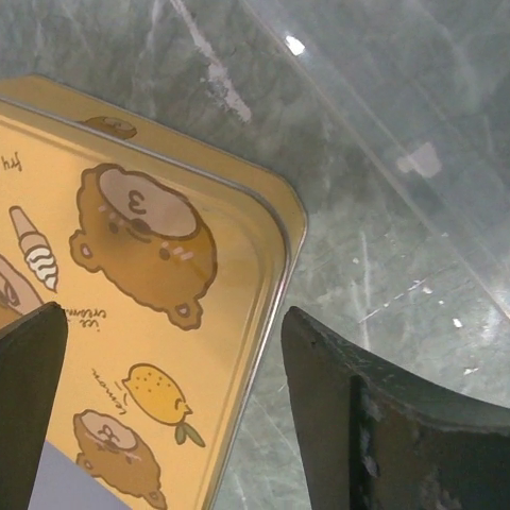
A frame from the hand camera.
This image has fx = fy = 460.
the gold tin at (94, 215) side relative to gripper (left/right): left
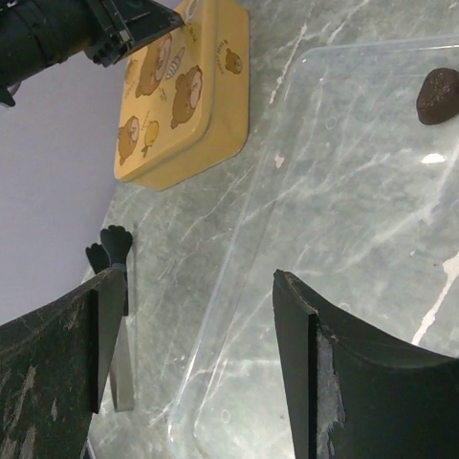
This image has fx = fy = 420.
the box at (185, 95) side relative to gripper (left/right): left
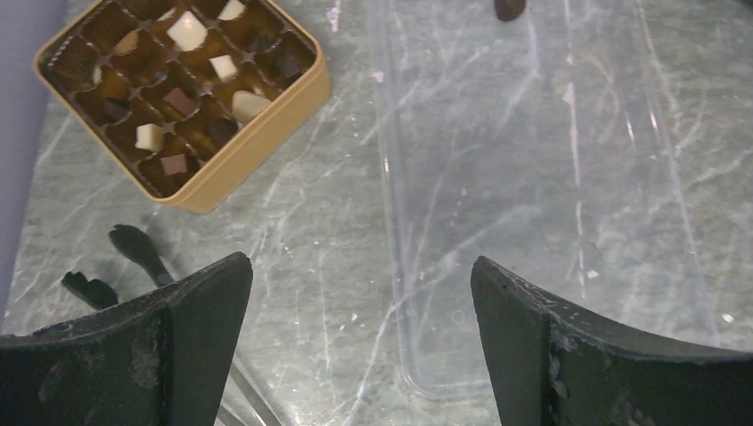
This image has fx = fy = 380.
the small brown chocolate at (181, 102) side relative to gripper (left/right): left
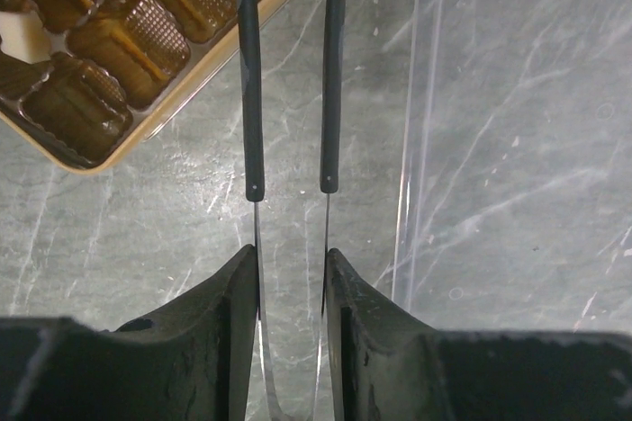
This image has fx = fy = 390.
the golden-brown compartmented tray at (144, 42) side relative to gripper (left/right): left
